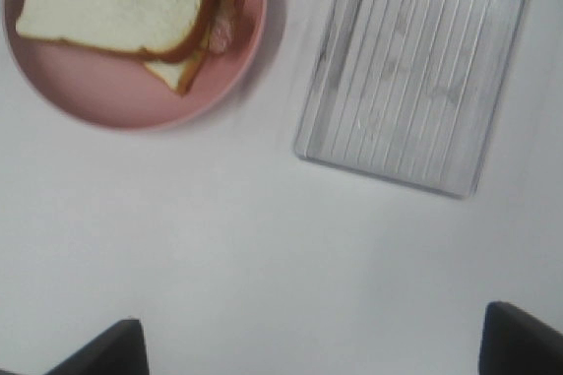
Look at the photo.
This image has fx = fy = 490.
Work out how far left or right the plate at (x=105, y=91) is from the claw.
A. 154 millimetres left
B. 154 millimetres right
A

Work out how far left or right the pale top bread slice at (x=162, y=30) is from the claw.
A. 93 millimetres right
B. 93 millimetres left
B

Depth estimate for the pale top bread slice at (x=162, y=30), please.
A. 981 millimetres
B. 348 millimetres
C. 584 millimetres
B

